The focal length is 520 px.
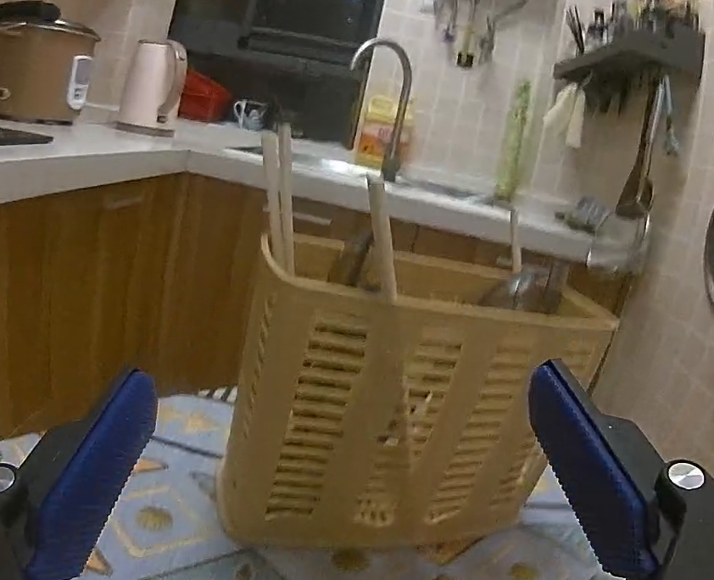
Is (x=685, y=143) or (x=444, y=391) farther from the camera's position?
(x=685, y=143)

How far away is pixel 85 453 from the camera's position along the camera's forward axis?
0.265ft

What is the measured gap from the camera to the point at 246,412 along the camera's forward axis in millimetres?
228

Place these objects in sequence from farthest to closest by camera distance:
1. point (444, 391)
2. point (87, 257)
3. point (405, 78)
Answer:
point (405, 78) → point (87, 257) → point (444, 391)

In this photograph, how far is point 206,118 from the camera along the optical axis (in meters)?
1.572

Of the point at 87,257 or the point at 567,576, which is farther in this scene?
the point at 87,257

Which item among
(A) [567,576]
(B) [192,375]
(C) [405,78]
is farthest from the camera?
(C) [405,78]

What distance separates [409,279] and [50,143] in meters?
0.657

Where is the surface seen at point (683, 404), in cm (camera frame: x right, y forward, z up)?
(58.8, 80.1, -22.2)

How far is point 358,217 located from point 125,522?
888mm

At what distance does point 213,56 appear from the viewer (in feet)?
5.170

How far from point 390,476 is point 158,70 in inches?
47.15

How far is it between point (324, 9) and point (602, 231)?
1.116m

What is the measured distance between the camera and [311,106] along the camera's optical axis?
5.265 ft

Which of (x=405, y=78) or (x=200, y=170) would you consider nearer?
(x=200, y=170)

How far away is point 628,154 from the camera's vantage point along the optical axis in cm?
113.7

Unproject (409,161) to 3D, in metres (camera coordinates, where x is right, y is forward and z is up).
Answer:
(0.164, 1.589, 0.398)

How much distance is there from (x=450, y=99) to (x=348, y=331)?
4.886ft

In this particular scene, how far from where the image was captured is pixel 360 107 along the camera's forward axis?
153.2 centimetres

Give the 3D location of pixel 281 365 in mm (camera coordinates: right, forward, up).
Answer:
(-31, 211, -31)

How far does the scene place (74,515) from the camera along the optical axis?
0.241ft

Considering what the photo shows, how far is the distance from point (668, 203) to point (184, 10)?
1600 millimetres

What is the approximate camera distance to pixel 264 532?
243 mm
